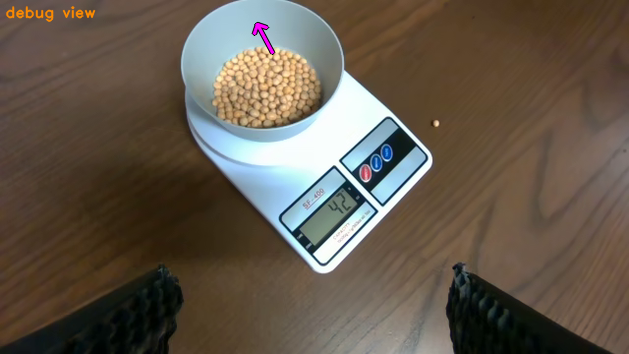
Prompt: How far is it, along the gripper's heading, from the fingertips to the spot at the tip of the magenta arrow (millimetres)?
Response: 234 mm.

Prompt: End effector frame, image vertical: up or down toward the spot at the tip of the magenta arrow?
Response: Up.

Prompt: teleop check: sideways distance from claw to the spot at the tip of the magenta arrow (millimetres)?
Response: Left by 51 mm.

